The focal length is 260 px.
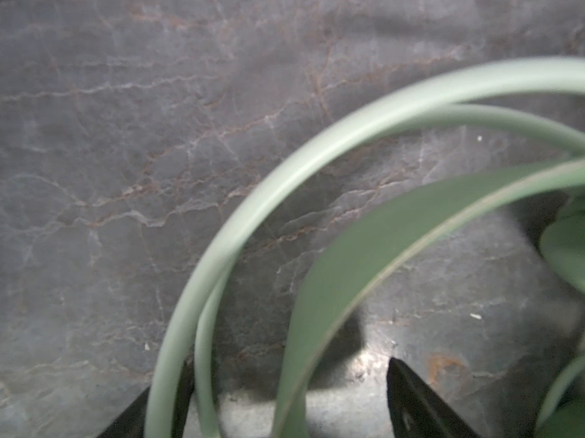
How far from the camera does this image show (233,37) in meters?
0.093

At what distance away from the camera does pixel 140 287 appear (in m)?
0.093

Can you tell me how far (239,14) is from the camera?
9.3cm

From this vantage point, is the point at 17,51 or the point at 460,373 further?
the point at 460,373

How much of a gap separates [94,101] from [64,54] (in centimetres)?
1.6

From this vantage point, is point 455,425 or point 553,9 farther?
point 553,9

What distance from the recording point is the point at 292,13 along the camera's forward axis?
0.096 meters

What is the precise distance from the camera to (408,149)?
0.345ft

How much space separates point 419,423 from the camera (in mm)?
66

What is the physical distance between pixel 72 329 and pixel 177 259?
0.140ft

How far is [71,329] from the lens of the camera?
90 mm

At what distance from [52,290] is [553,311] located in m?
0.208

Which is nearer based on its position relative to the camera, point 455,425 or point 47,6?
point 455,425

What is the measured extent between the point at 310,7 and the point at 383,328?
0.121m

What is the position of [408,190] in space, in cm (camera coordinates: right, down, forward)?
(4.7, -1.1, 10.6)

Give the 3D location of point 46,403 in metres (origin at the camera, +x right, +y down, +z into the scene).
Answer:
(-0.089, 0.062, 0.090)

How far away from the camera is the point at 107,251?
0.091m

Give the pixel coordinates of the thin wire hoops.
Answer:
(242, 212)
